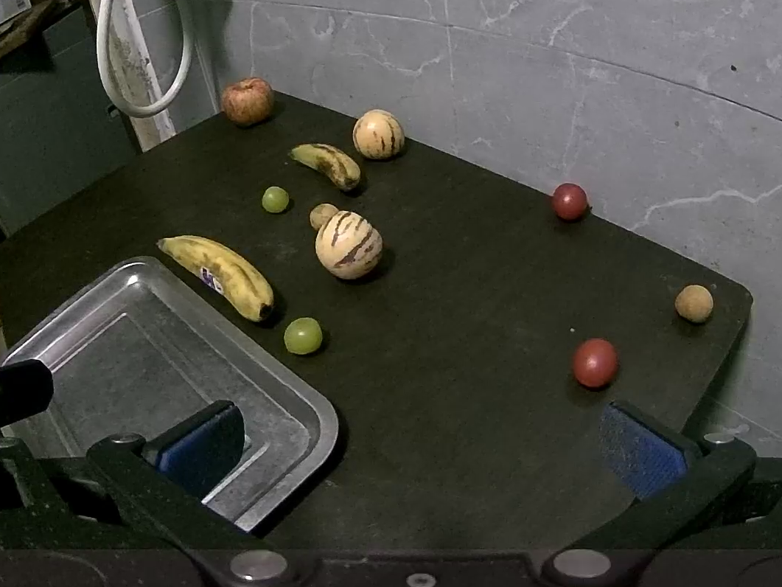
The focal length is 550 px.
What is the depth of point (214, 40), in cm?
83.2
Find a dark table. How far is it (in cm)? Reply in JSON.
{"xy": [475, 326], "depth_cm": 40.2}
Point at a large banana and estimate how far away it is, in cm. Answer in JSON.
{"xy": [220, 276], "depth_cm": 43.0}
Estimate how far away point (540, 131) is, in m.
0.481
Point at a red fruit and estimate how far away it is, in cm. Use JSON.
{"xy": [594, 363], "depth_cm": 33.4}
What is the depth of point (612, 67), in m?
0.389
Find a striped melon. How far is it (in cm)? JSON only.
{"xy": [347, 245], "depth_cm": 41.7}
